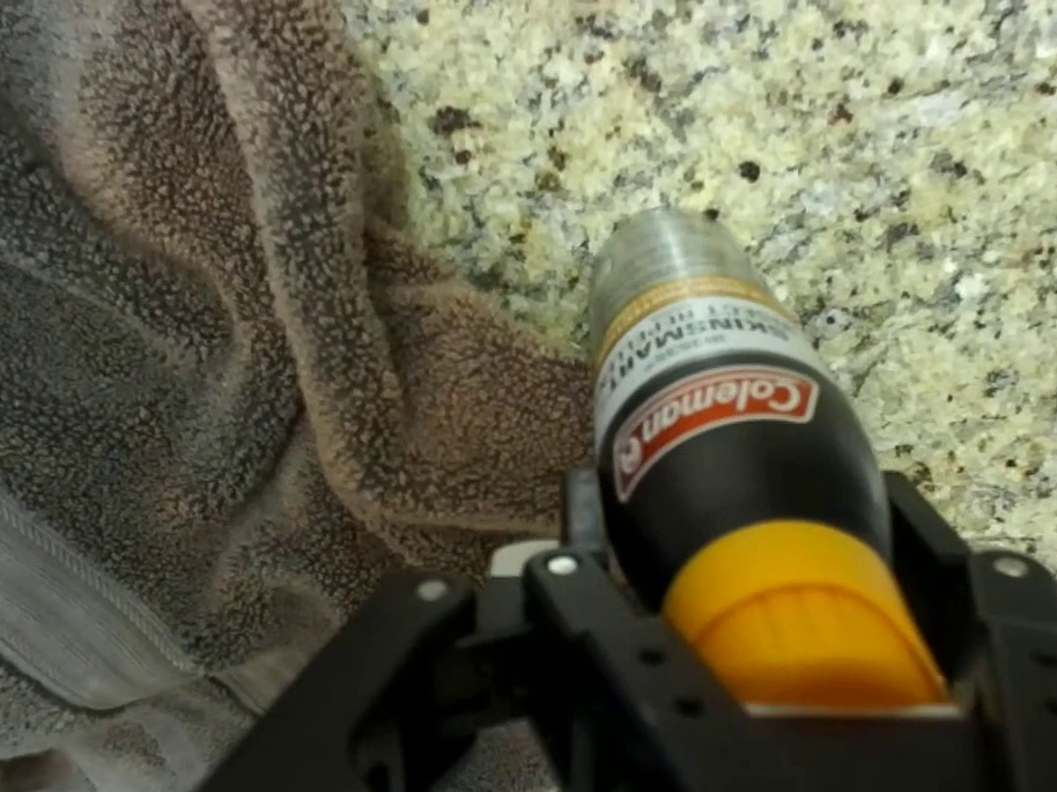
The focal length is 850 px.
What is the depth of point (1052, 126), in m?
0.242
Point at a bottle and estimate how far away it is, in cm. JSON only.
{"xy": [740, 478], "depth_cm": 13.1}
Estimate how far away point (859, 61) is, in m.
0.234
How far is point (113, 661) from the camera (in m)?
0.272
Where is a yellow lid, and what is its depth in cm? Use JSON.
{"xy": [786, 611], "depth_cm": 10.9}
